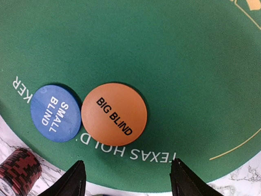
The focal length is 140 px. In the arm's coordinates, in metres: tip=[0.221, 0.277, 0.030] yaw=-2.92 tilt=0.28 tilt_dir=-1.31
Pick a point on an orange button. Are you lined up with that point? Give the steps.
Orange button: pixel (114, 114)
Where the gripper would land: (128, 155)
Gap right in the image ≈ -0.010 m
Gap up in the image ≈ 0.037 m
Image right, in the arm's axes = (cos(yaw), sin(yaw)) = (cos(-2.92), sin(-2.92)) = (-0.976, -0.220)
Image up, in the arm's axes = (-sin(yaw), cos(yaw)) = (0.220, -0.976)
Move = gap right × image right + gap up × image up = -0.010 × (-0.976, -0.220) + 0.037 × (0.220, -0.976) = (0.018, -0.034) m
Goal = tip + move = (0.221, 0.277) + (0.018, -0.034) = (0.239, 0.243) m
Length of the move = √(0.018² + (-0.034)²) = 0.038 m
Lined up (within 0.02 m)? 0.038 ≥ 0.02, so no
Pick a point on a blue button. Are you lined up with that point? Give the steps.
Blue button: pixel (55, 113)
Where the gripper would land: (128, 155)
Gap right in the image ≈ -0.057 m
Gap up in the image ≈ 0.037 m
Image right, in the arm's axes = (cos(yaw), sin(yaw)) = (cos(-2.92), sin(-2.92)) = (-0.976, -0.220)
Image up, in the arm's axes = (-sin(yaw), cos(yaw)) = (0.220, -0.976)
Move = gap right × image right + gap up × image up = -0.057 × (-0.976, -0.220) + 0.037 × (0.220, -0.976) = (0.064, -0.024) m
Goal = tip + move = (0.221, 0.277) + (0.064, -0.024) = (0.285, 0.253) m
Length of the move = √(0.064² + (-0.024)²) = 0.068 m
Lined up (within 0.02 m)? 0.068 ≥ 0.02, so no
